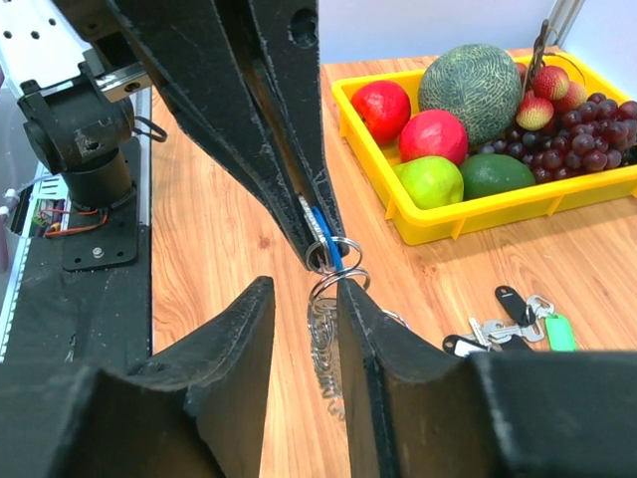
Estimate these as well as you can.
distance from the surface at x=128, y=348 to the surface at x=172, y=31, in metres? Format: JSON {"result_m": 0.337}
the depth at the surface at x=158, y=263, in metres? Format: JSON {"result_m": 0.428}
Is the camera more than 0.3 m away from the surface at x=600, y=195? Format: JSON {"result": true}
